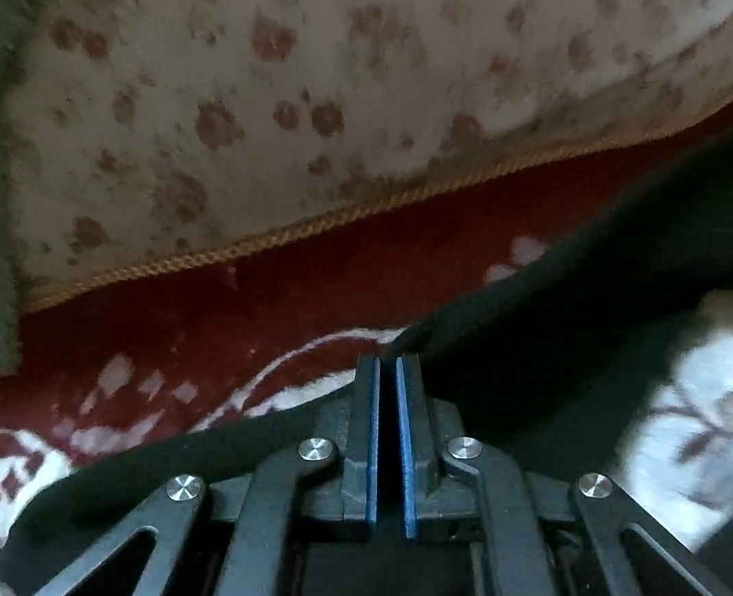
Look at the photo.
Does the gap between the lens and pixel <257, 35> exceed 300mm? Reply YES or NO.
NO
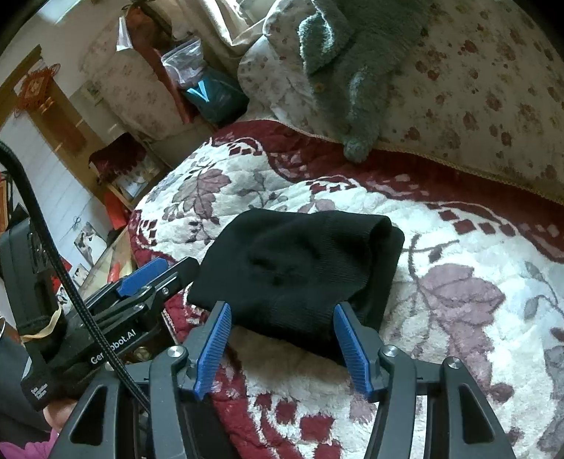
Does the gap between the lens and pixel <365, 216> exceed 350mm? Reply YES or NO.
NO
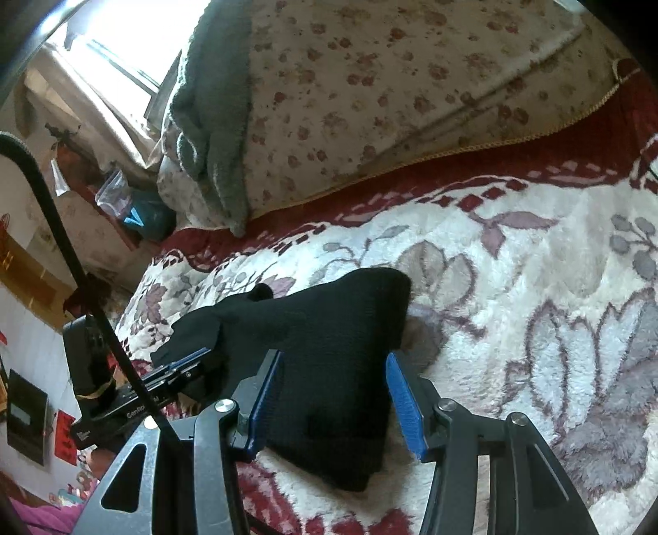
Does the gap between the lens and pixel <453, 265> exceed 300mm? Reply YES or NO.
NO
